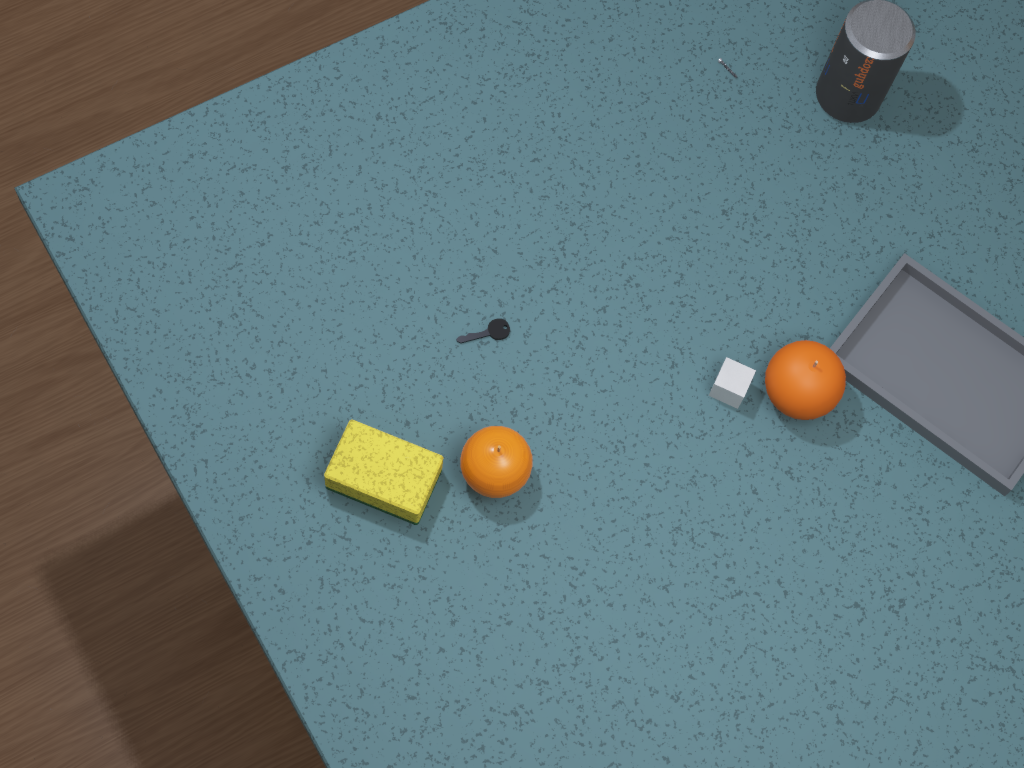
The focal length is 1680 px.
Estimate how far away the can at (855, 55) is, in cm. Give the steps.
Real size ≈ 6.3 cm
Edge pixels: (834, 45), (895, 76)
Apparent size = √((895 - 834)² + (76 - 45)²) = 68 px
Distance = focal length × real size / apparent size = 1680 × 6.3 / 68 = 155.6 cm
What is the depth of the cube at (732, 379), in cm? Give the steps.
Real size ≈ 3.7 cm
Edge pixels: (723, 401), (740, 364)
Apparent size = √((740 - 723)² + (401 - 364)²) = 41 px
Distance = focal length × real size / apparent size = 1680 × 3.7 / 41 = 151.6 cm
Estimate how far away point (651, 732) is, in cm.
141.8
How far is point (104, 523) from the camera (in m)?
2.309
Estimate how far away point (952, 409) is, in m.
1.544
